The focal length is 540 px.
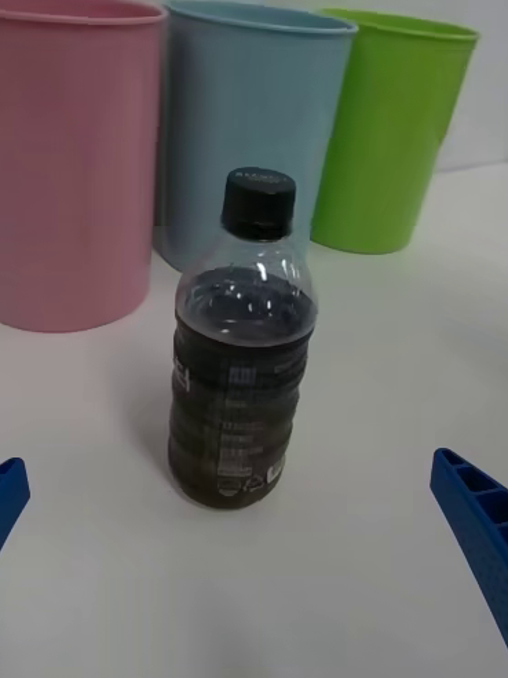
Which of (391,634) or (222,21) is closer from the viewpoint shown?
(391,634)

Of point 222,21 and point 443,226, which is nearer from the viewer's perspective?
point 222,21

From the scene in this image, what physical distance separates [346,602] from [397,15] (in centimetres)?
59.3

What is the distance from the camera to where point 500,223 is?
2.341 feet

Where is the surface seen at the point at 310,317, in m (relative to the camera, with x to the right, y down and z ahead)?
(0.026, -0.010, 0.253)

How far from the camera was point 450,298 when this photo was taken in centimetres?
53.2

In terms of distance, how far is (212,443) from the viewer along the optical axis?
0.897 ft

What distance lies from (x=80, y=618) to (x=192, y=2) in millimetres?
480

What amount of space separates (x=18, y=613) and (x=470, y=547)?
20.8 cm

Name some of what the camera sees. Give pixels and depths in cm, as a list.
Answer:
- bottle (241, 371): 24.5 cm

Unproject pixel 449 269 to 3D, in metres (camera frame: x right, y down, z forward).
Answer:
(0.209, -0.075, 0.584)

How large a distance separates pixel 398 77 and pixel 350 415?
31.5cm

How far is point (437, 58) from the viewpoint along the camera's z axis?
1.565 ft

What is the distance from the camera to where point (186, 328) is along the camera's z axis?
24.6cm

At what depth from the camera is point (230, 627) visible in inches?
9.87

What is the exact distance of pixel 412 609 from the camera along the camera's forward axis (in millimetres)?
269

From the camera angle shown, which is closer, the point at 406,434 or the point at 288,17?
the point at 406,434

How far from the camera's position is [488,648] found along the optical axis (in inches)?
10.21
